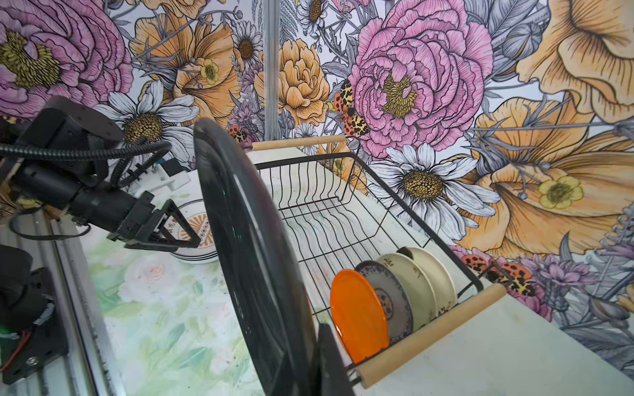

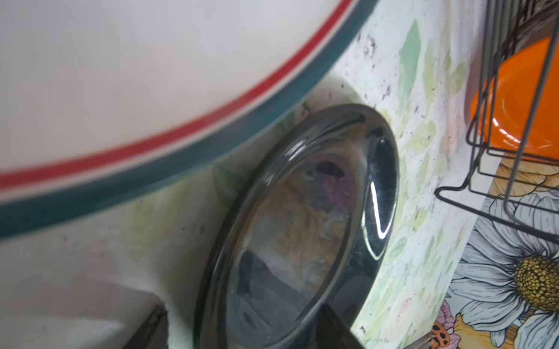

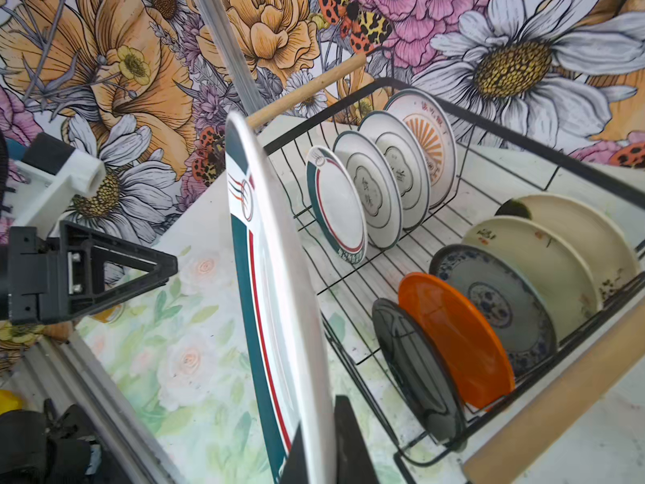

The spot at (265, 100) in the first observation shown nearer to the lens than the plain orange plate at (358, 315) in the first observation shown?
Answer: no
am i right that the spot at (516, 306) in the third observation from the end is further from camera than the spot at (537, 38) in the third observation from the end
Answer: yes
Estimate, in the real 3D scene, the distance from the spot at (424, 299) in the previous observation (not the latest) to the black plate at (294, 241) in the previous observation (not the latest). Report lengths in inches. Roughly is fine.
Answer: 18 inches
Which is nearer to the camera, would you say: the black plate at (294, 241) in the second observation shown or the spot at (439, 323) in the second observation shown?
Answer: the black plate at (294, 241) in the second observation shown
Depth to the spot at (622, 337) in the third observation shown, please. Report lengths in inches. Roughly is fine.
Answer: 6 inches
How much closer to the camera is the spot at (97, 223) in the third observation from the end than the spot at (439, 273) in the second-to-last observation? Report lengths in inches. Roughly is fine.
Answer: 8 inches
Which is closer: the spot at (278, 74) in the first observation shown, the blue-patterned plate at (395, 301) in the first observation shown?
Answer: the blue-patterned plate at (395, 301) in the first observation shown
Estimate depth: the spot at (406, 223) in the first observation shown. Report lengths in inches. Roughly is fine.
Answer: 27 inches
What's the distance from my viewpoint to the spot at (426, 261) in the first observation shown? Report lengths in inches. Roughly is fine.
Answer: 16 inches
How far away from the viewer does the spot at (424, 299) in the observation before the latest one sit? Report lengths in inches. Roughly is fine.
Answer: 19 inches
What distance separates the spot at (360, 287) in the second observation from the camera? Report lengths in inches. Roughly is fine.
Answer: 7 inches
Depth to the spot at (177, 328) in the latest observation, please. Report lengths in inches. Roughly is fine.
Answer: 19 inches
